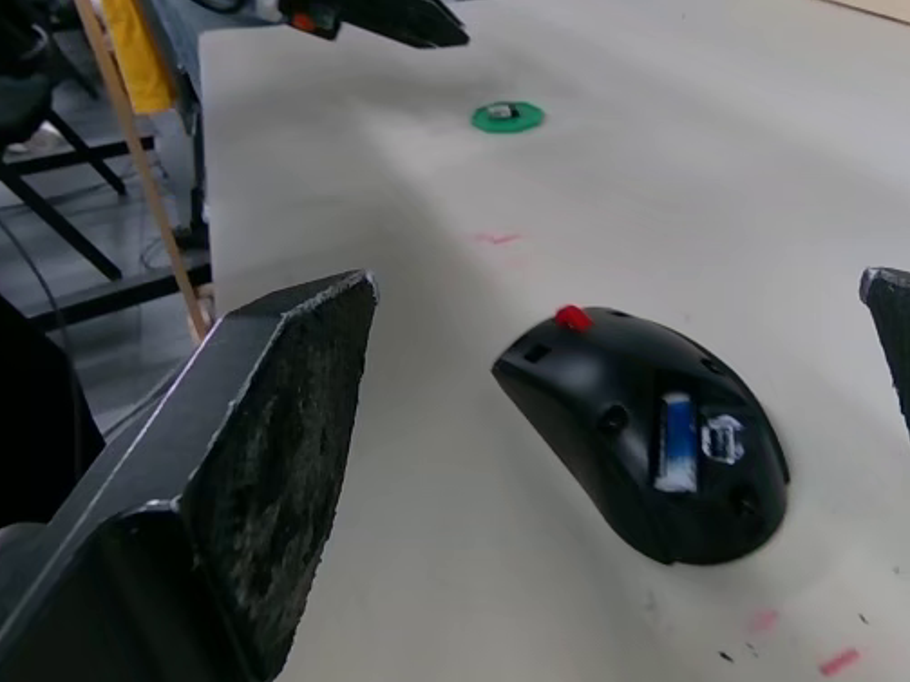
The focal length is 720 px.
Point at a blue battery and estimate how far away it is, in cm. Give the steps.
Location: (677, 444)
Edge pixels: (675, 391), (675, 492)
Span in pixels = 492 - 391 = 101 px
Real span ≈ 3.0 cm
Depth = focal length * real span / span in pixels = 720 * 3.0 / 101 = 21.4 cm
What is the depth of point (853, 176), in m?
0.396
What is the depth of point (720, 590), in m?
0.189
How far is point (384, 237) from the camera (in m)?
0.356
